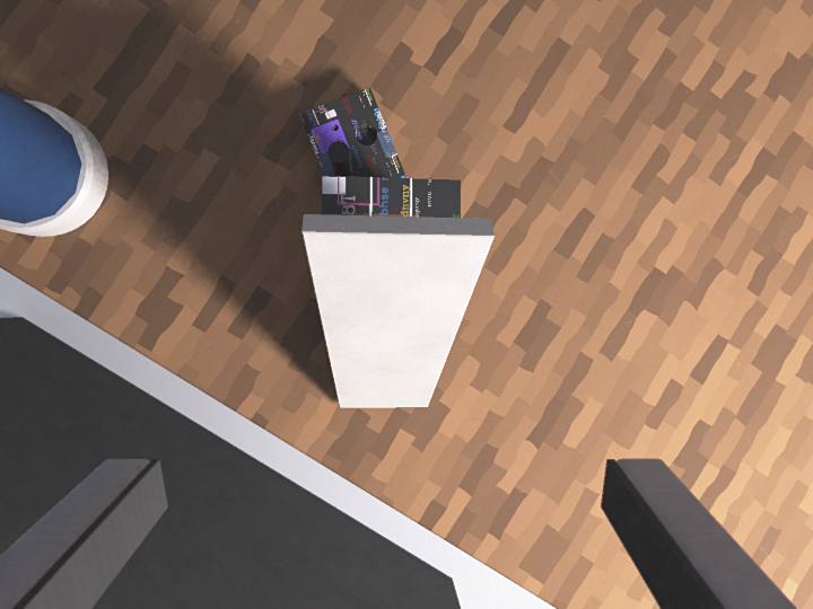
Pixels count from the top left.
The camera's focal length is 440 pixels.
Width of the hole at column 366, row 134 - 1.5 cm
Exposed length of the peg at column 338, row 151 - 3.7 cm
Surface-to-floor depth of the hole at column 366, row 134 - 0.5 cm
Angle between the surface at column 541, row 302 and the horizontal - 0 deg
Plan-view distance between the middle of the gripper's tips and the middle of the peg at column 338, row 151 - 13.8 cm
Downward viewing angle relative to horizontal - 86 deg
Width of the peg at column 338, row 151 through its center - 1.4 cm
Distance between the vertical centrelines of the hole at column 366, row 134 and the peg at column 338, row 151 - 3.0 cm
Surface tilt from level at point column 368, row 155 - 0 deg
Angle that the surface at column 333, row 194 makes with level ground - 0 deg
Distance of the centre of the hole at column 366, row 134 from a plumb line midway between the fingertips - 16.1 cm
